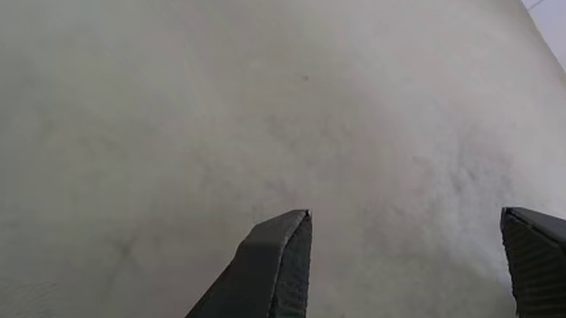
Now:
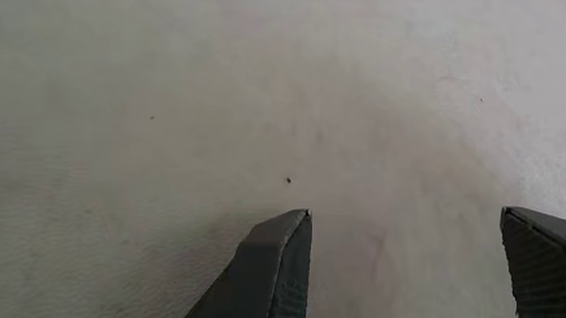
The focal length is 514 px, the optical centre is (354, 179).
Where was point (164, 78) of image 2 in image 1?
out of view
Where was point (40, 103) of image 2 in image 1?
out of view
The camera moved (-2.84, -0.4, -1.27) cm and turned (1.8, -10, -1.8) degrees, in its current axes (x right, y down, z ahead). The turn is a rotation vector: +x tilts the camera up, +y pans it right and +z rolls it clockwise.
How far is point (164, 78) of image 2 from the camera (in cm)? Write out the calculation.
Match in image 1: out of view, so can't triangulate
Estimated depth ~ 10.5 cm
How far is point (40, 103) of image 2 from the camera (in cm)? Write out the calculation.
Match in image 1: out of view, so can't triangulate
Estimated depth ~ 8.7 cm
